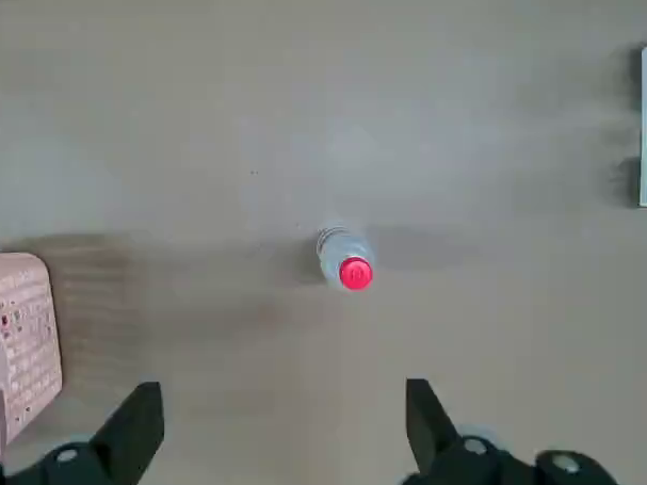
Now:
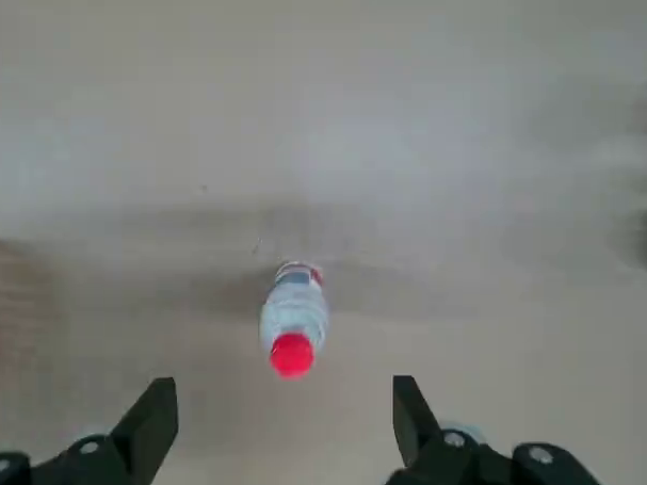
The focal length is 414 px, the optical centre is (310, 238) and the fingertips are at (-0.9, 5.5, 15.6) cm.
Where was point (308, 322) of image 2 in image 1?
[363, 253]
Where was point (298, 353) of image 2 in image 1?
[360, 269]
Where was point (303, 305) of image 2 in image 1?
[354, 242]
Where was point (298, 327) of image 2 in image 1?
[356, 254]
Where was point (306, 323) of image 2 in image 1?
[362, 253]
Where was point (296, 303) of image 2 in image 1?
[349, 244]
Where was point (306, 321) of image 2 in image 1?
[361, 252]
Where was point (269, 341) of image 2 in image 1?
[332, 271]
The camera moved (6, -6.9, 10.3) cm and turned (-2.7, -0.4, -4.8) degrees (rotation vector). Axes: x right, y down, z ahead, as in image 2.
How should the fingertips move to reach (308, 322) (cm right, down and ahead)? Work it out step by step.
Match in image 1: (363, 253)
Lens distortion: small
Without the rotation = (363, 253) rotated by (2.7, 0.4, 4.8) degrees = (365, 238)
Disparity in y = 238 - 322 = -84 px
Pixels from centre = 238 - 238 = 0 px
Depth = (focal length * move down - pixels from centre * move ahead) / disparity = (414 * (-6.9) - 0 * 10.3) / (-84) = (-2856.6 - 0) / (-84) = -2856.6 / (-84) = 34.0 cm
Right of the camera = (x - centre x) * depth / focal length = (308 - 310) * 34.0 / 414 = -0.2 cm
Down from the camera = (y - centre y) * depth / focal length = (322 - 238) * 34.0 / 414 = 6.9 cm
Offset = (right, down, depth) - fingertips = (-0.2, 6.9, 34.0) - (-0.9, 5.5, 15.6) = (0.7, 1.4, 18.4) cm
Between the fingers? no
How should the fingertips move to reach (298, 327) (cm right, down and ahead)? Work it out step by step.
Match in image 1: (356, 254)
Lens distortion: small
Without the rotation = (356, 254) rotated by (2.7, 0.4, 4.8) degrees = (358, 238)
Disparity in y = 238 - 327 = -89 px
Pixels from centre = 238 - 238 = 0 px
Depth = (focal length * move down - pixels from centre * move ahead) / disparity = (414 * (-6.9) - 0 * 10.3) / (-89) = (-2856.6 - 0) / (-89) = -2856.6 / (-89) = 32.1 cm
Right of the camera = (x - centre x) * depth / focal length = (298 - 310) * 32.1 / 414 = -0.9 cm
Down from the camera = (y - centre y) * depth / focal length = (327 - 238) * 32.1 / 414 = 6.9 cm
Offset = (right, down, depth) - fingertips = (-0.9, 6.9, 32.1) - (-0.9, 5.5, 15.6) = (0.0, 1.4, 16.5) cm
Between the fingers? no
